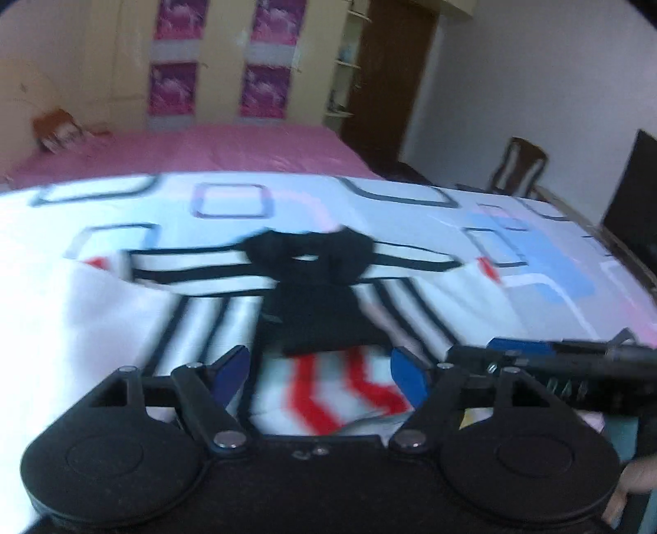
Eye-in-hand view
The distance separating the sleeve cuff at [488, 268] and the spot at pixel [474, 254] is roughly 3.8 cm.
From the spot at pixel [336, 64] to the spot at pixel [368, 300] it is 257.5 cm.
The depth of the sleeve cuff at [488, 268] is 36.4 cm.
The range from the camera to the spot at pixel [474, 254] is 39.6 cm.
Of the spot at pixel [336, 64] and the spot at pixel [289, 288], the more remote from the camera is the spot at pixel [336, 64].
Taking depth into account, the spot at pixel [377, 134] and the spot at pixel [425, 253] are 320.3 cm apart.
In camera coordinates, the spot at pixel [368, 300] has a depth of 27.2 cm.
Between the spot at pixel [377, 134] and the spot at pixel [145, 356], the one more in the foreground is the spot at pixel [145, 356].
